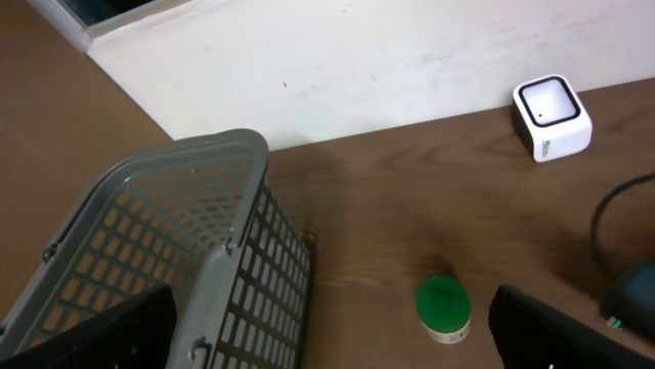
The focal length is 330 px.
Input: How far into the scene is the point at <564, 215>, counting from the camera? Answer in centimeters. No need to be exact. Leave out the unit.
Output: 50
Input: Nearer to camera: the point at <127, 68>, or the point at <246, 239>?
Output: point at <246, 239>
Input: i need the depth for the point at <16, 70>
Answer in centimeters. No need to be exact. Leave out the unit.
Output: 54
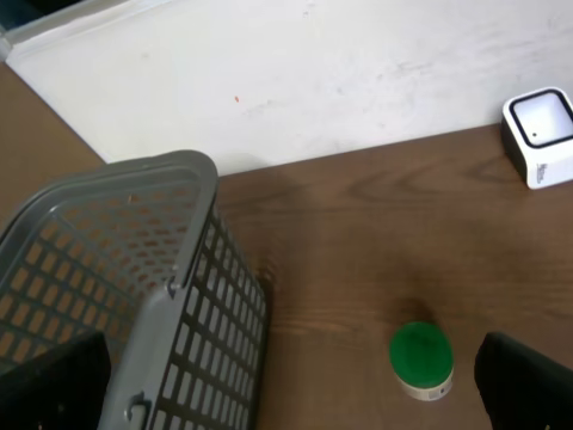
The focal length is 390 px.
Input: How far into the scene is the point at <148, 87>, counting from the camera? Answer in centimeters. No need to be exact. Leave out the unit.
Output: 67
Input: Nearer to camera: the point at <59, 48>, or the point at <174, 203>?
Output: point at <174, 203>
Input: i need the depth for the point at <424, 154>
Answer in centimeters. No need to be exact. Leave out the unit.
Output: 67
